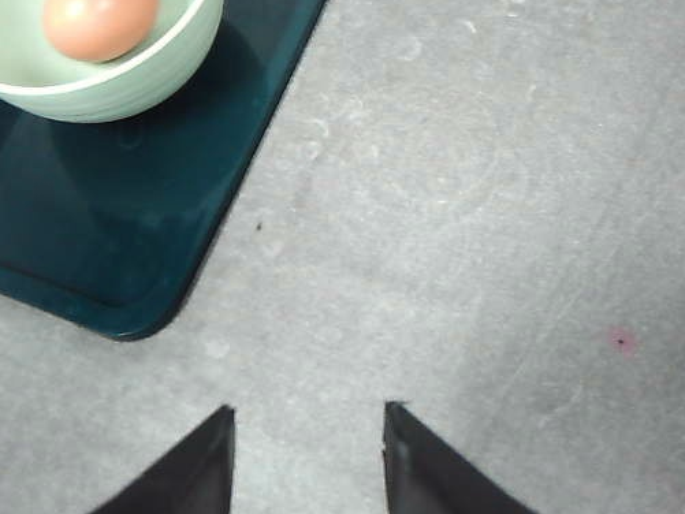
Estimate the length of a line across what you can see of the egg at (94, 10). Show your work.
Real size: about 5.4 cm
Edge pixels: (44, 10), (156, 10)
Size in the image = 156 - 44 = 112 px
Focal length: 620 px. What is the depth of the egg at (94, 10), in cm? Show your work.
Distance from the camera = focal length * real size / size in the image = 620 * 5.4 / 112 = 29.9 cm
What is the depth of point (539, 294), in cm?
25.5
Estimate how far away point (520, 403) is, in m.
0.241
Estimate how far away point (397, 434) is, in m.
0.109
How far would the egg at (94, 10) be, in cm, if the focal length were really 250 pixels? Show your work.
Distance from the camera = focal length * real size / size in the image = 250 * 5.4 / 112 = 12.1 cm
